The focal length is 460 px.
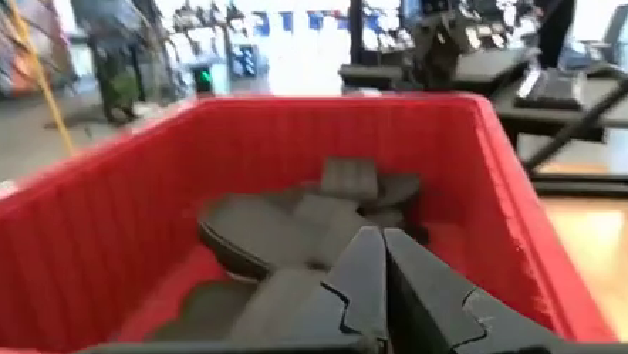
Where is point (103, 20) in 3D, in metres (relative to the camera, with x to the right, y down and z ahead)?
(-1.984, -1.478, 4.402)

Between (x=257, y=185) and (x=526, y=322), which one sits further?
(x=257, y=185)

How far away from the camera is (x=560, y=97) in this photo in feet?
3.478

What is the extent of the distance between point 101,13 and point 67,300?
15.171ft

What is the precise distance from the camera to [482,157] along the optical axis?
46.2cm

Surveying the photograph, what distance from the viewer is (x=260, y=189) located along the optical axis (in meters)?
0.716

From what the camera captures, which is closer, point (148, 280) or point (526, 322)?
point (526, 322)

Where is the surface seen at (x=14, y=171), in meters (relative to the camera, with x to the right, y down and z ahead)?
(-2.300, -0.047, 3.662)

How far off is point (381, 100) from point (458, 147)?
12.3 centimetres

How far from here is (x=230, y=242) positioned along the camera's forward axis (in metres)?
0.443

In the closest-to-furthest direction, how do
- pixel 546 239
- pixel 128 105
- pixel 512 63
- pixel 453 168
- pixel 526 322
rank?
1. pixel 526 322
2. pixel 546 239
3. pixel 453 168
4. pixel 512 63
5. pixel 128 105

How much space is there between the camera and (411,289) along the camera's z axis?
0.258 feet

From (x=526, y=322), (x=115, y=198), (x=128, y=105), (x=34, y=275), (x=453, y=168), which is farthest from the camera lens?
(x=128, y=105)

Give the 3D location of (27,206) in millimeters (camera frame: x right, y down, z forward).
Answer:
(-238, 25, 397)

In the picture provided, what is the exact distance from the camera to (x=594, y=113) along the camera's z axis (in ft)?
2.353

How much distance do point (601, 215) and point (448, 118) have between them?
1.068 feet

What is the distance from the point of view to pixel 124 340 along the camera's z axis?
0.493m

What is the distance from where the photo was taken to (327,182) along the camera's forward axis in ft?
2.032

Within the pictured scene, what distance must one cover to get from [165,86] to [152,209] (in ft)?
15.221

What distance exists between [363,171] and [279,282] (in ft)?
1.030

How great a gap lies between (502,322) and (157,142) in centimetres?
56.9

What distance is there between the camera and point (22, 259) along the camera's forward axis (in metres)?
0.391

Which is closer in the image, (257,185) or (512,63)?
(257,185)
